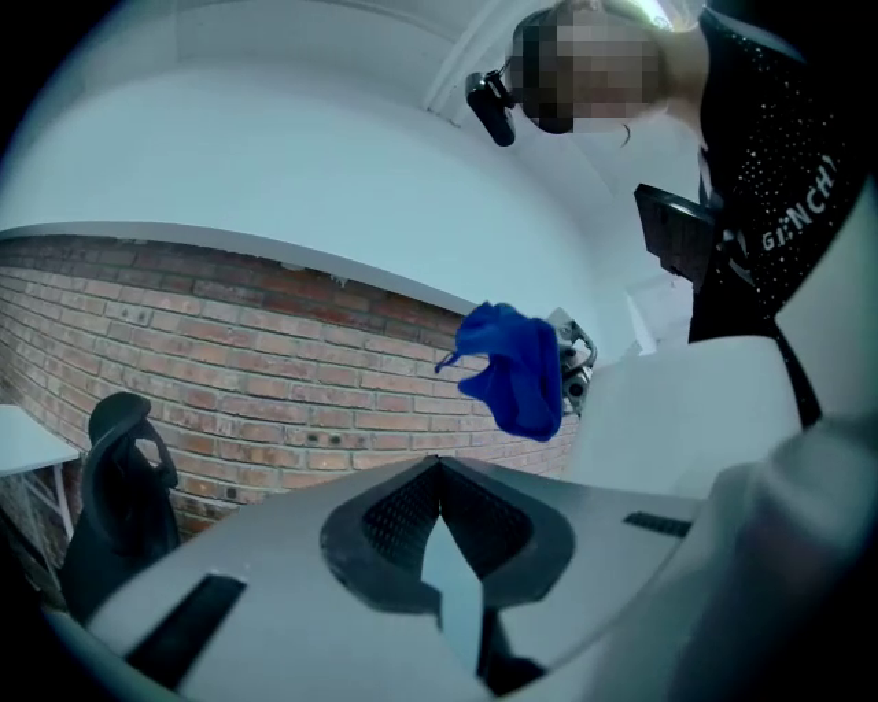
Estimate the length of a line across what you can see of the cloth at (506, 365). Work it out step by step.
Actual span ~ 11.6 cm
Endpoints: (455, 336), (561, 397)
Span in pixels = sqrt((561 - 455)**2 + (397 - 336)**2) = 122 px
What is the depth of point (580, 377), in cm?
22.7
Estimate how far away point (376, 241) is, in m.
0.54
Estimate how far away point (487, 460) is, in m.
0.78
